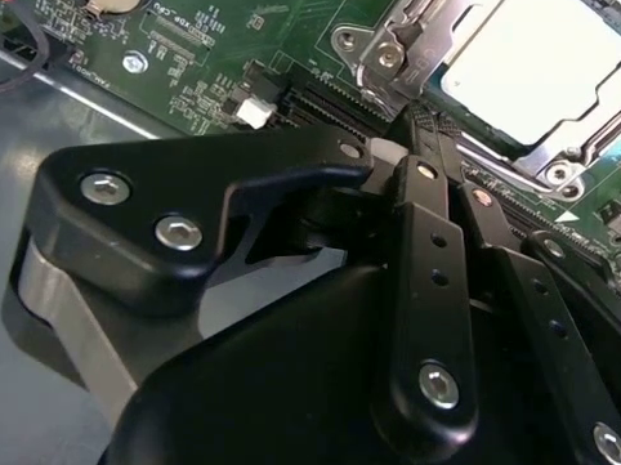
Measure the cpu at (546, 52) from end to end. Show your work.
Real size ≈ 4.3 cm
Edge pixels: (491, 124), (584, 4)
Apparent size = √((584 - 491)² + (124 - 4)²) = 152 px
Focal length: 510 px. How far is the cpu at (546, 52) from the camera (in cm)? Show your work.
Depth = focal length · real size / apparent size = 510 · 4.3 / 152 = 14.4 cm
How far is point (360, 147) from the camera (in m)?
0.115
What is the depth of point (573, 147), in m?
0.167
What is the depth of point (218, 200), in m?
0.079
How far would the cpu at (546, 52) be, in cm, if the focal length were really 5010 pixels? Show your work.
Depth = focal length · real size / apparent size = 5010 · 4.3 / 152 = 141.7 cm
